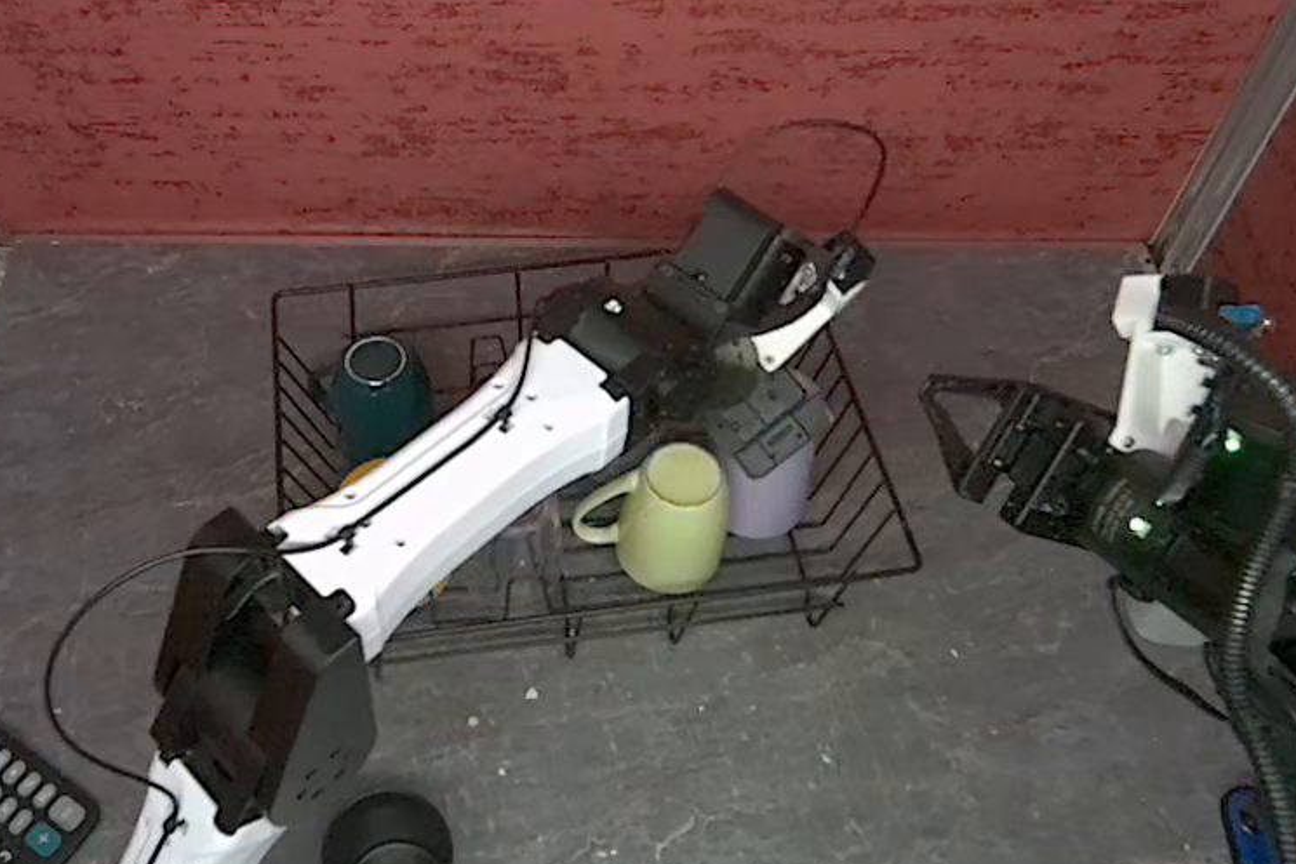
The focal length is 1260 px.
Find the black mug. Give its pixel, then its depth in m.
(388, 856), 0.852 m
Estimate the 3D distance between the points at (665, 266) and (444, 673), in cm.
41.4
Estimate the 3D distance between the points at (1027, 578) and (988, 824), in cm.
21.8
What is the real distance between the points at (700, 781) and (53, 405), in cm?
64.0
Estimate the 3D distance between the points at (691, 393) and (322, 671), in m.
0.25
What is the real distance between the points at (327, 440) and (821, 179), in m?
0.54
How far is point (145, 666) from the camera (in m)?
0.95
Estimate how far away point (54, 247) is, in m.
1.24
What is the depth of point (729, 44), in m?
1.09
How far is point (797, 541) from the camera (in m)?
1.01
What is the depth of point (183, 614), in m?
0.57
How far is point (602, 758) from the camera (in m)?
0.91
